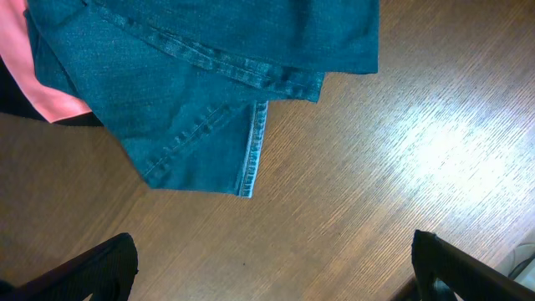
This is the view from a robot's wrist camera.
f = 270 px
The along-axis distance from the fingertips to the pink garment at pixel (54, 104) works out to 16cm.
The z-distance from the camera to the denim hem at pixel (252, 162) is 29cm.
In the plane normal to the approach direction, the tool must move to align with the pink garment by 18cm left and 1cm up.
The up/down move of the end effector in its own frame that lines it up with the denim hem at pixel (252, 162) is 6cm down.
